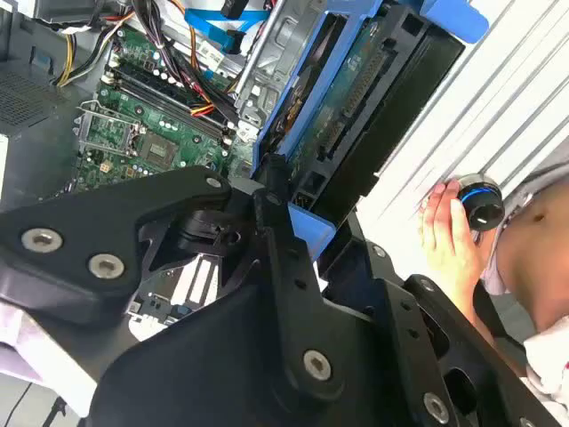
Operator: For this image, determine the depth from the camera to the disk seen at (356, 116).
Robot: 0.110 m
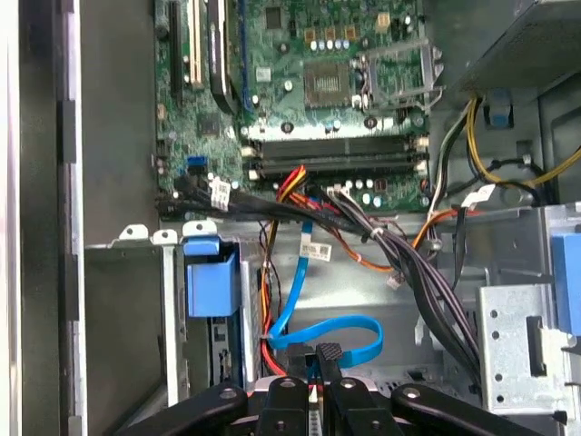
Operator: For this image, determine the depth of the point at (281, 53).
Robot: 0.329 m
